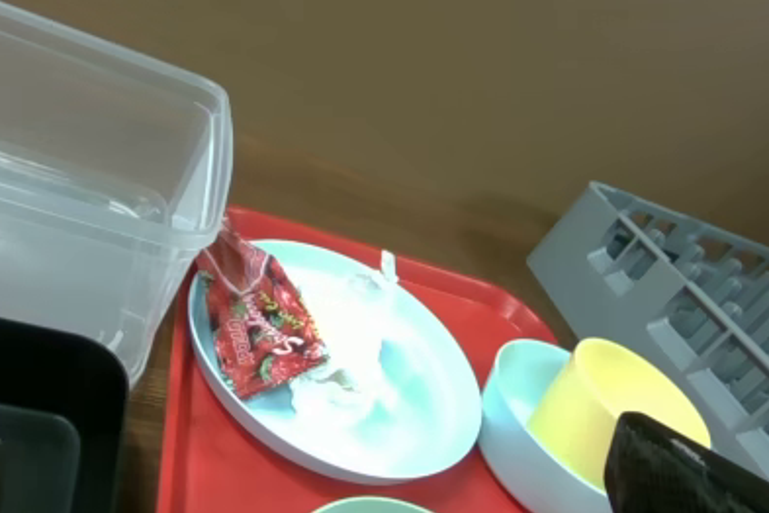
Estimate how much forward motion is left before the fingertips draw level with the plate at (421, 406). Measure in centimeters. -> Roughly 22.2 centimeters.
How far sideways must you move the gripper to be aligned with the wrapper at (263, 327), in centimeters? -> 2.2 centimeters left.
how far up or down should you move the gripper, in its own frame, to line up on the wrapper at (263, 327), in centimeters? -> You'd move 13.3 centimeters down.
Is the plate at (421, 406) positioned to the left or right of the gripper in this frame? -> Confirmed: right.
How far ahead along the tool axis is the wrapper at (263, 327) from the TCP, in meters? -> Something like 0.215 meters.
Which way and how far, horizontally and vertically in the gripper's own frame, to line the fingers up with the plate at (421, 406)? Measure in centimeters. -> Move 7.0 centimeters right and 19.4 centimeters down.
